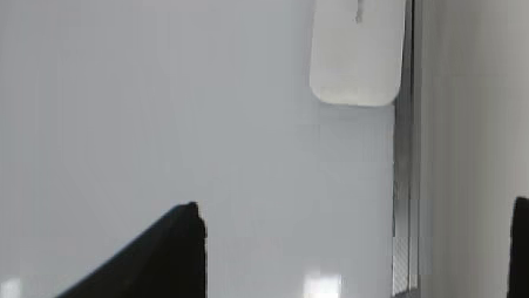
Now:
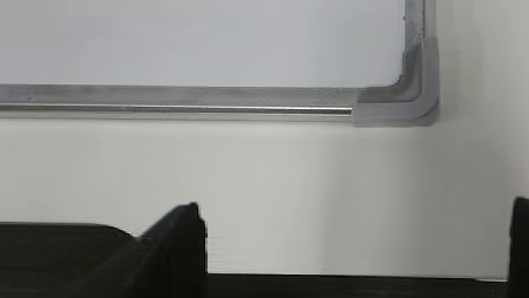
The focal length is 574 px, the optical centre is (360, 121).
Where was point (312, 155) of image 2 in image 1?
out of view
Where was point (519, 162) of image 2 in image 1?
out of view
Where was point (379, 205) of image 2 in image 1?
out of view
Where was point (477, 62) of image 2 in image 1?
out of view
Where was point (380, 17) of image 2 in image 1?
[372, 260]
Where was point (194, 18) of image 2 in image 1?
[217, 256]
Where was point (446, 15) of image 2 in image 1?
[427, 257]
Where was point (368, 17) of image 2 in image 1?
[363, 259]
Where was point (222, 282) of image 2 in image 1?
out of view
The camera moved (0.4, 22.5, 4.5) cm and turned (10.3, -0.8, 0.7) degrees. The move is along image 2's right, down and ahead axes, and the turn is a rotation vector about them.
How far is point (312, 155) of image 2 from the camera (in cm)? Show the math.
Same point in image 1: out of view, so can't triangulate
Depth ≈ 31.2 cm
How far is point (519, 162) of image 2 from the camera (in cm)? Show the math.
Same point in image 1: out of view, so can't triangulate
Depth ≈ 30.6 cm
